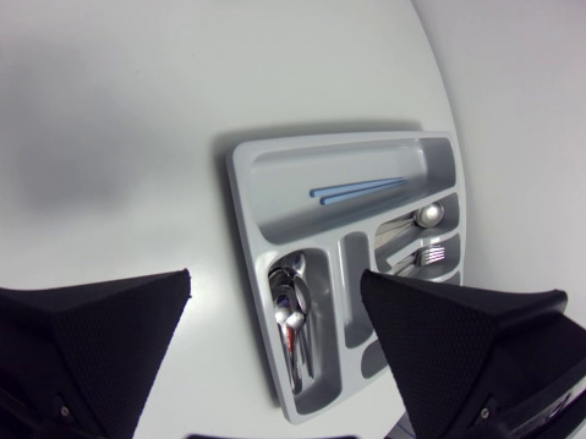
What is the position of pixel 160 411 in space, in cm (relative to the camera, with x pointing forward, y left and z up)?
(18.7, 11.6, -17.7)

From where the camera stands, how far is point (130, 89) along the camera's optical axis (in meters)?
0.173

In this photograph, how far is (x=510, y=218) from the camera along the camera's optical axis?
0.502 meters

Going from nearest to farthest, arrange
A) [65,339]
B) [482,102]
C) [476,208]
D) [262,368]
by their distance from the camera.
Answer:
[65,339]
[262,368]
[482,102]
[476,208]

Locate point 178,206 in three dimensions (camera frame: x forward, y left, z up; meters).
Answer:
(0.202, 0.089, 0.010)

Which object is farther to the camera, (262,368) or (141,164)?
(262,368)

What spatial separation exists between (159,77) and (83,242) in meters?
0.143

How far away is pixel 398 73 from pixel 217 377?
48.4cm

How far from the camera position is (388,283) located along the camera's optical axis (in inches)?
3.31

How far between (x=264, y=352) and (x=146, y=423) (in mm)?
141

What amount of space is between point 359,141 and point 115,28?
0.248m

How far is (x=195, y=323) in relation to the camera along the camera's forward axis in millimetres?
211

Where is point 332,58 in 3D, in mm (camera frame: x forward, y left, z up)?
(298, -50, 197)

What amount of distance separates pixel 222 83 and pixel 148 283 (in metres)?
0.204

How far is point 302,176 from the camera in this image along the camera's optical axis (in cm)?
27.1

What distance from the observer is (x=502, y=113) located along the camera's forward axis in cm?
44.1

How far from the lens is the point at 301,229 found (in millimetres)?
257

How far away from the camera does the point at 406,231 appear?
0.379m

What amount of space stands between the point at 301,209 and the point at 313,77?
149mm

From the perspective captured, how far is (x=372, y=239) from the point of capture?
10.54 inches

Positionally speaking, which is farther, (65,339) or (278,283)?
(278,283)

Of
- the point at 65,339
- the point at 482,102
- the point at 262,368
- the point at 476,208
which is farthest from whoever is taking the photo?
the point at 476,208
